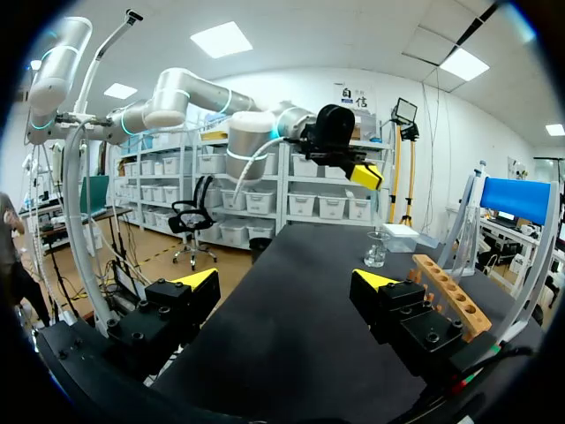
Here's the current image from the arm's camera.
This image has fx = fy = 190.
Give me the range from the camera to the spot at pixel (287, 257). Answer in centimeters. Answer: Roughly 50 cm.
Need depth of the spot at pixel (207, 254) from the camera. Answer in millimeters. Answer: Roughly 2073 mm.
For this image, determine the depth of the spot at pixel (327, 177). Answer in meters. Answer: Roughly 1.89 m.
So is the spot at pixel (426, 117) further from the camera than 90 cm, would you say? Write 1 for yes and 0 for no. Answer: 1
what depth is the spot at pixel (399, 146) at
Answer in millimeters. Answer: Roughly 1564 mm.
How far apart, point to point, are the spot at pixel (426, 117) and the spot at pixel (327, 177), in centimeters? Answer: Roughly 191 cm.
